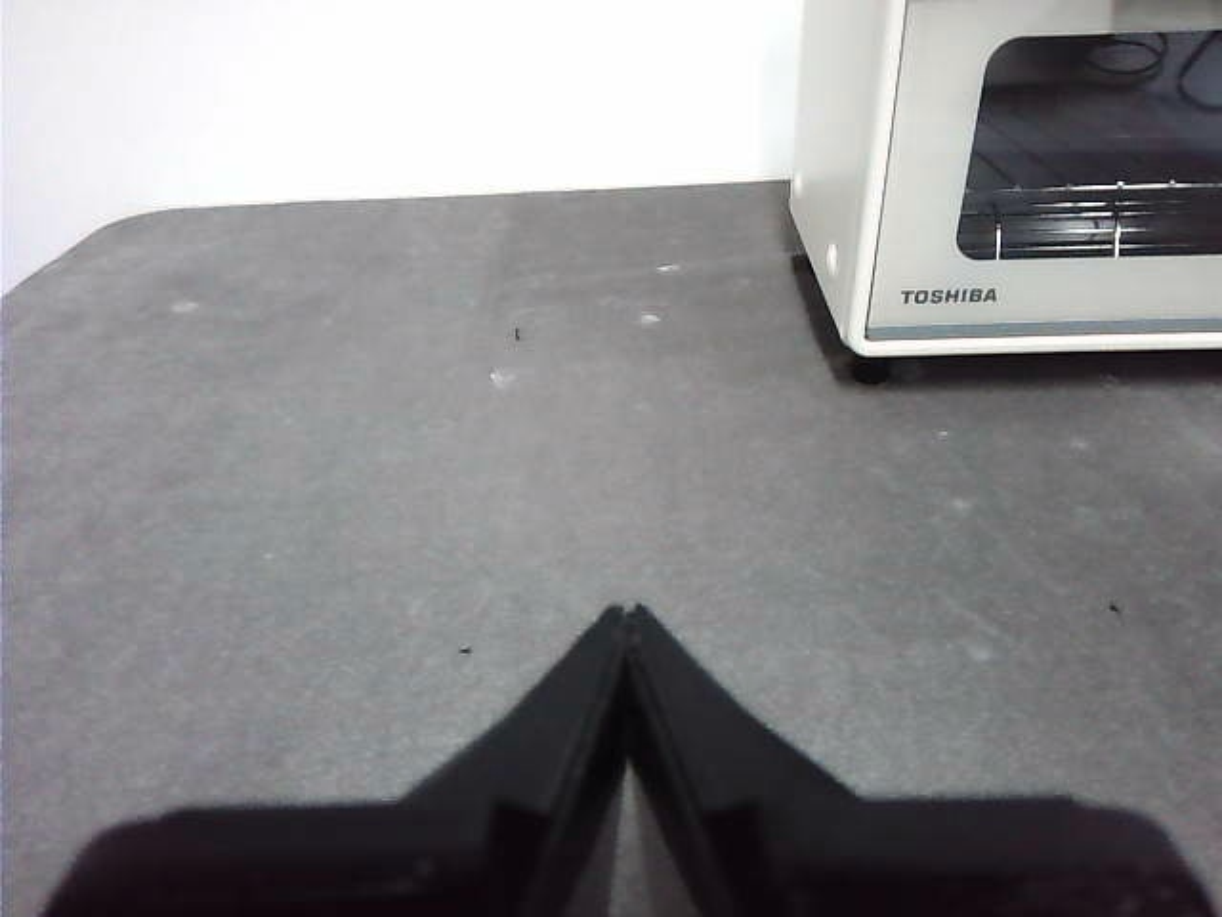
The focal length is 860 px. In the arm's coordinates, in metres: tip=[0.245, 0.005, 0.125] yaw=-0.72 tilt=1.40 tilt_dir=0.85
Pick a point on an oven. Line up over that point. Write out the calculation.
Oven: pixel (900, 191)
Where the gripper would land: below the image
Offset right in the image ≈ 0.113 m
Offset up in the image ≈ 0.269 m
Image right, in the arm's axes = (cos(yaw), sin(yaw)) = (cos(-0.72), sin(-0.72)) = (0.752, -0.659)
Image up, in the arm's axes = (-sin(yaw), cos(yaw)) = (0.659, 0.752)
Move = offset right · image right + offset up · image up = 0.113 · (0.752, -0.659) + 0.269 · (0.659, 0.752) = (0.262, 0.128) m
New position = tip + move = (0.245, 0.005) + (0.262, 0.128) = (0.507, 0.133) m
Length of the move = √(0.262² + 0.128²) = 0.292 m
Lined up before the move (within 0.02 m)? 0.292 ≥ 0.02, so no
